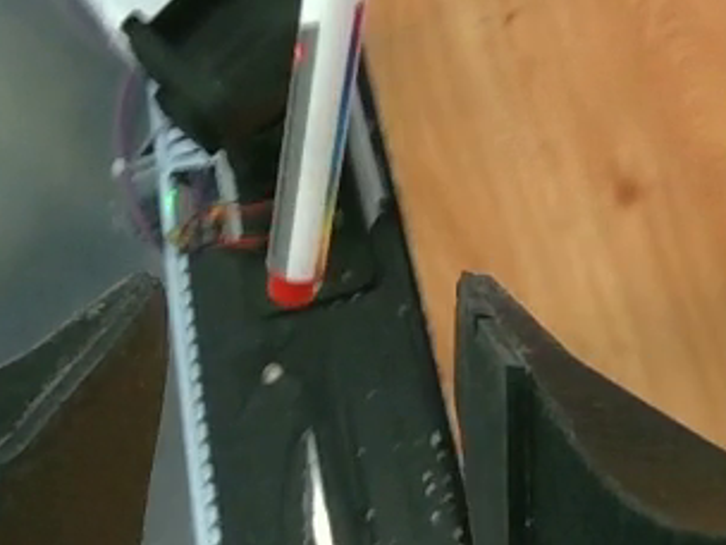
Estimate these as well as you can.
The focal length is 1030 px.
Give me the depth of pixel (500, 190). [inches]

The depth is 21.5 inches.

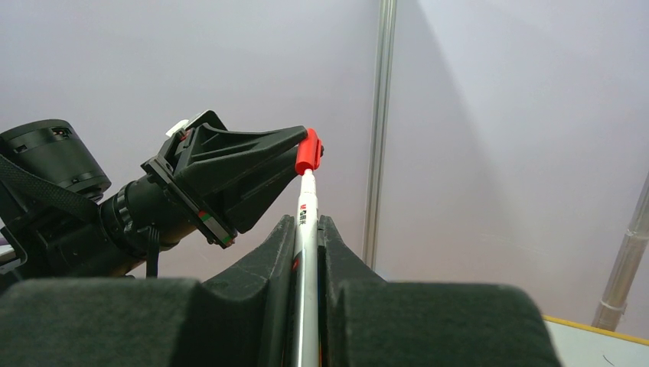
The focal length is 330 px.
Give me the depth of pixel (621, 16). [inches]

The depth is 20.7 inches.

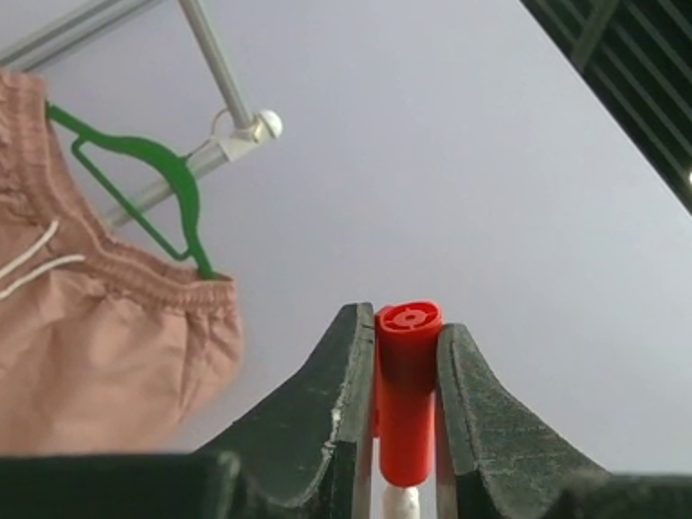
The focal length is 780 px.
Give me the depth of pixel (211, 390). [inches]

The depth is 32.1 inches.

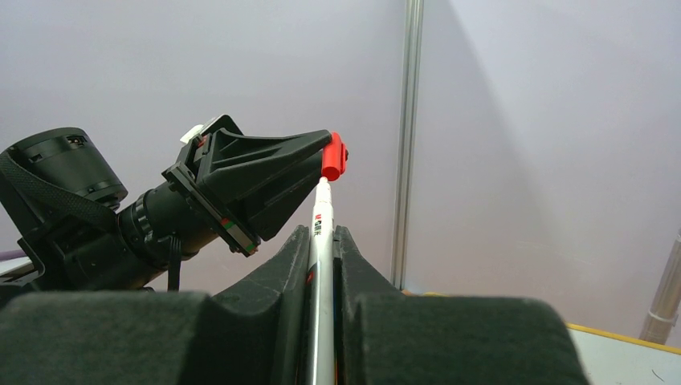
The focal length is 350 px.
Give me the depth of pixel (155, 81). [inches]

The depth is 22.8 inches.

